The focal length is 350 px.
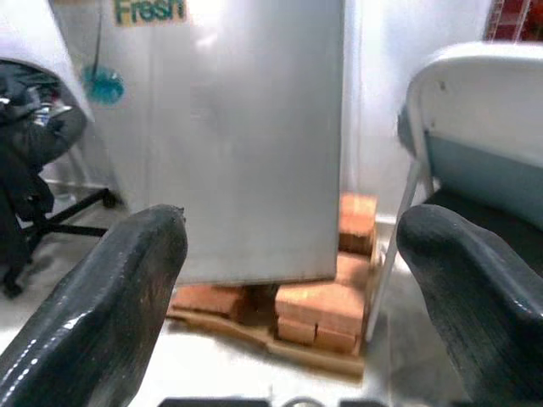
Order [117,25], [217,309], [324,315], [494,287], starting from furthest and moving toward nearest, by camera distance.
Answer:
[217,309] → [324,315] → [117,25] → [494,287]

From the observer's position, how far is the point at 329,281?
862 mm

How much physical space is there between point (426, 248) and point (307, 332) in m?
0.821

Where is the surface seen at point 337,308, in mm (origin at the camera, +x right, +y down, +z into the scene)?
(146, 244, 799)

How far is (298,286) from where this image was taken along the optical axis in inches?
33.75

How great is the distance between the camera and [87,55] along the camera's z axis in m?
0.567

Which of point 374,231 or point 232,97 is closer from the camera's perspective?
point 232,97

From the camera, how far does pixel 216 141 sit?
65.6cm

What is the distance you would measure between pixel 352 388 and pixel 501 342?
883mm

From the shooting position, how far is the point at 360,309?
0.790 metres

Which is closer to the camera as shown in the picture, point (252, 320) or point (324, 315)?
point (324, 315)

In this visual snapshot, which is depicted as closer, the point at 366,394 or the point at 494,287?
the point at 494,287

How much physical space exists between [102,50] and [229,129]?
0.243 m

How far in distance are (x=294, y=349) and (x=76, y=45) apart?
79.1cm

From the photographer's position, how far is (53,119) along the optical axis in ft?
3.768

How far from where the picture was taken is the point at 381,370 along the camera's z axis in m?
0.855

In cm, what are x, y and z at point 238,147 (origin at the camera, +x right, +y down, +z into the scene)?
(-6.8, -10.7, 66.1)

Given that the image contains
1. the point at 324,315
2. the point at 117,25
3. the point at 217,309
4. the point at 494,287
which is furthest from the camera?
the point at 217,309

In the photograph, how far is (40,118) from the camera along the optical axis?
3.593 ft

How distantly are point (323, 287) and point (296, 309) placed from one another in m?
0.086

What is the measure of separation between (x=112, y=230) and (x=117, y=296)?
1.9 cm

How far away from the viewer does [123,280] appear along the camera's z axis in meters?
0.064

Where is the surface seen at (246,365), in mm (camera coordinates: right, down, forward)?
(-72, 422, 889)
